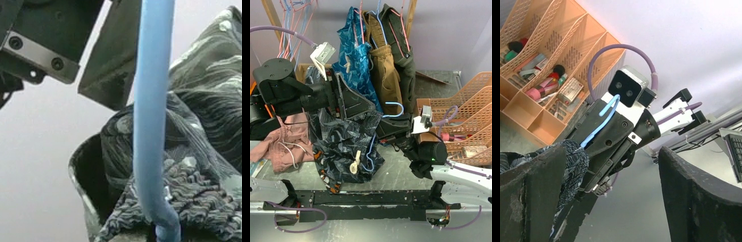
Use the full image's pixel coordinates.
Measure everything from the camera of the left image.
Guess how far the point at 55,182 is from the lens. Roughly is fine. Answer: 30 in.
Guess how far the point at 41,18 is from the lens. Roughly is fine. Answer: 9 in.
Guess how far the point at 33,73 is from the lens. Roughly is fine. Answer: 9 in.
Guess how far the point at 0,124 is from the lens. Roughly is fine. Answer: 30 in.
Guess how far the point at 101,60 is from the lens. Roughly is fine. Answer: 8 in.
